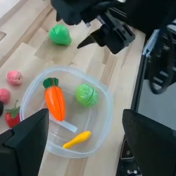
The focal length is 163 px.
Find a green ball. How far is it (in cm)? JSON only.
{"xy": [86, 94], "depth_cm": 33.7}
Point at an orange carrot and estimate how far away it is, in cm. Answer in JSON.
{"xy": [56, 100], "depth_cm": 31.8}
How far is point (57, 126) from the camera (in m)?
0.335
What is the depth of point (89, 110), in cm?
37.0
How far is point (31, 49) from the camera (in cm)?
40.9
